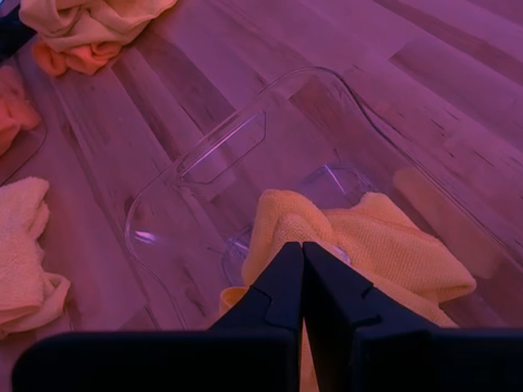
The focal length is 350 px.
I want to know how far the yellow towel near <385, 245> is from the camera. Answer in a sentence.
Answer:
From where the picture was taken, the yellow towel near <385, 245> is about 216 millimetres away.
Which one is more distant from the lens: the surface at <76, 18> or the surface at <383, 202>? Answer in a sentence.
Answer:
Of the surface at <76, 18> and the surface at <383, 202>, the one sitting further away is the surface at <76, 18>.
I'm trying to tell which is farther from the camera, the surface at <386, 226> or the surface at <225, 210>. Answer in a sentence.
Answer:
Of the surface at <386, 226> and the surface at <225, 210>, the one sitting further away is the surface at <225, 210>.
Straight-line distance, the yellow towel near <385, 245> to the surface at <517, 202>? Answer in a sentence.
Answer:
Going straight from the yellow towel near <385, 245> to the surface at <517, 202> covers 113 millimetres.
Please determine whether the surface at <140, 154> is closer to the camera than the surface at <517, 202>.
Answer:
Nope
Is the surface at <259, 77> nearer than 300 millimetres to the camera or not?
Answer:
Nope
